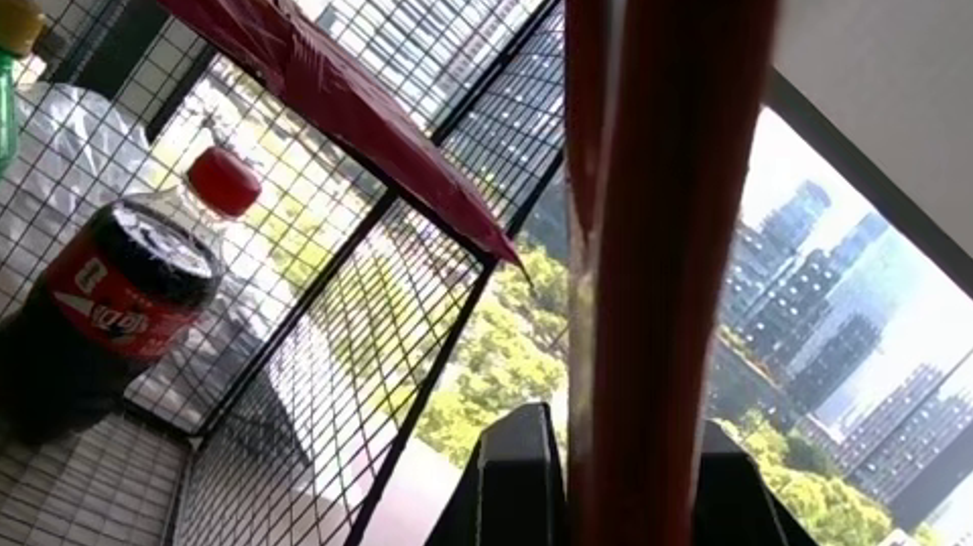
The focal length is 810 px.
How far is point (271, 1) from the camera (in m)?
0.238
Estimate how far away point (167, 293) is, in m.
0.334
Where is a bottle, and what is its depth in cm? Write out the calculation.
Location: (137, 275)
Edge pixels: (10, 419), (239, 158)
Span in pixels = √((239 - 10)² + (419 - 158)²) = 347 px
Physical span ≈ 15.3 cm
Depth = focal length · physical span / span in pixels = 810 · 15.3 / 347 = 35.7 cm
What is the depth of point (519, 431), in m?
0.082
